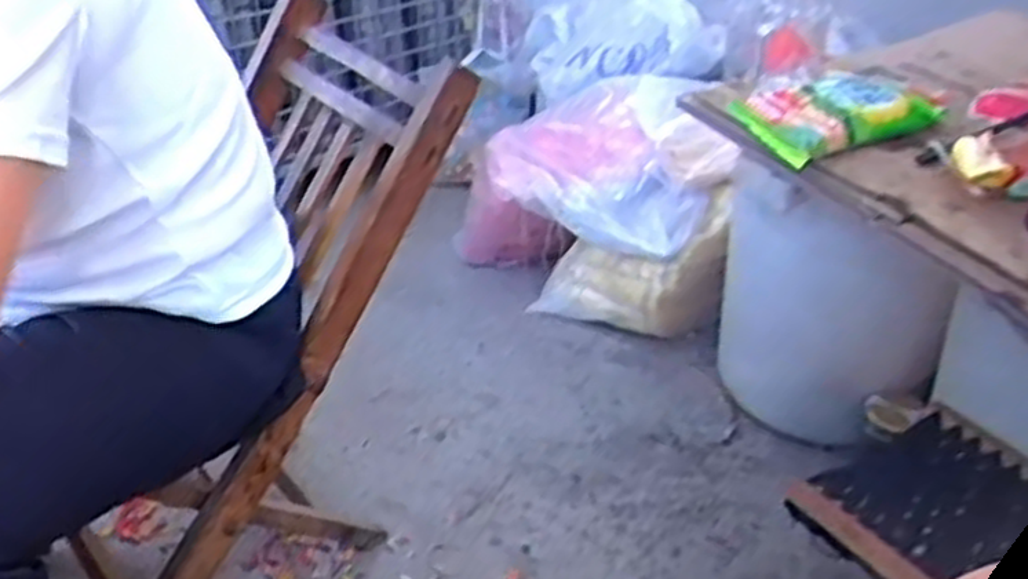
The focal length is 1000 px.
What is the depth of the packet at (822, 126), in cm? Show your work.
Endpoints: (728, 107), (944, 110)
Real size ~ 26.4 cm
Apparent size = sqrt((944 - 728)**2 + (110 - 107)**2) = 216 px
Distance from the camera = focal length * real size / apparent size = 1000 * 26.4 / 216 = 122.2 cm
